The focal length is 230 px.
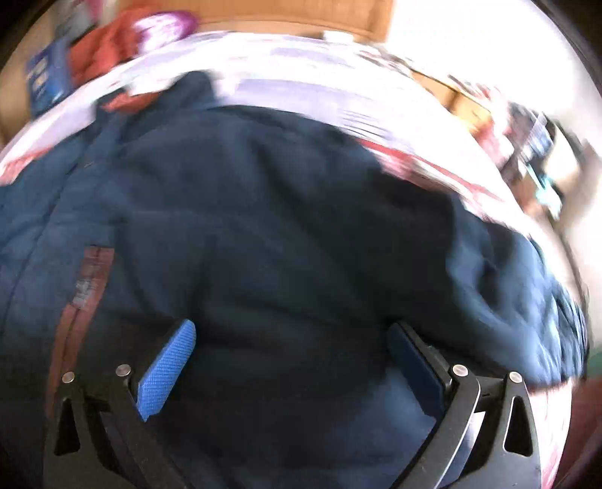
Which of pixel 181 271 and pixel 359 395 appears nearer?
pixel 359 395

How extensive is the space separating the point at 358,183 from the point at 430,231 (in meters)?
0.057

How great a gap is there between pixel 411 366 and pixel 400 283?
0.042m

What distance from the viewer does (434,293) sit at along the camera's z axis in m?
0.095

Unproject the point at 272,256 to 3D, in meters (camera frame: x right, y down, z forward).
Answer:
(-0.012, 0.001, 0.126)

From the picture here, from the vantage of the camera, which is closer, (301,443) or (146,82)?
(301,443)

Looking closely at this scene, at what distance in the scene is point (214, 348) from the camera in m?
0.107

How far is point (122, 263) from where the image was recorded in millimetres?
117

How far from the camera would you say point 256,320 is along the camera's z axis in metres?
0.113

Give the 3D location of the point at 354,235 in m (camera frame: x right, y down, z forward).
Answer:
(0.034, -0.011, 0.127)

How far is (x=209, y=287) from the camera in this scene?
0.117 meters

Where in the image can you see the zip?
(87, 285)

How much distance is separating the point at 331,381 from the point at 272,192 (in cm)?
11.5

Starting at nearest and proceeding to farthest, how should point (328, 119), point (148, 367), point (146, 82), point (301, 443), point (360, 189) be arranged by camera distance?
point (148, 367), point (301, 443), point (360, 189), point (328, 119), point (146, 82)

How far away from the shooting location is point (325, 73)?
1.415 ft

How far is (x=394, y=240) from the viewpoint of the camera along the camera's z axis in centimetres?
11.6

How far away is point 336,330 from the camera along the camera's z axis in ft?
0.378

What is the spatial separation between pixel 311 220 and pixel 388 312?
6.8 centimetres

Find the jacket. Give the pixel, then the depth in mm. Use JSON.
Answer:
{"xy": [282, 225], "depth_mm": 136}
